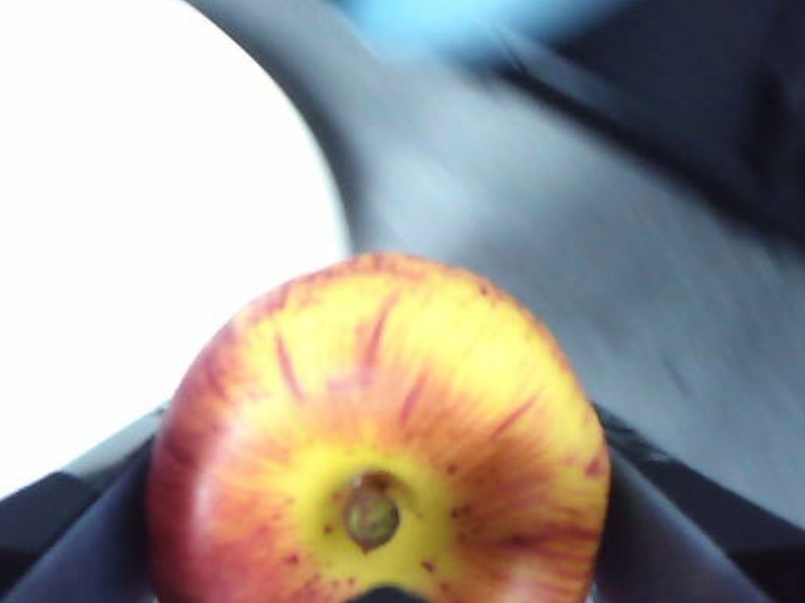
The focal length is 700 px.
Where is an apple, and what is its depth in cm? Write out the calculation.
Position in the image: (385, 428)
Edges: (154, 450), (605, 450)
Apparent size = 605 - 154 = 451 px
True size: about 6.2 cm
Distance = focal length * true size / apparent size = 700 * 6.2 / 451 = 9.6 cm
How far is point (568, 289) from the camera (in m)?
0.240
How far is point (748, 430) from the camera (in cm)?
23.2
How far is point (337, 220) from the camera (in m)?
0.221
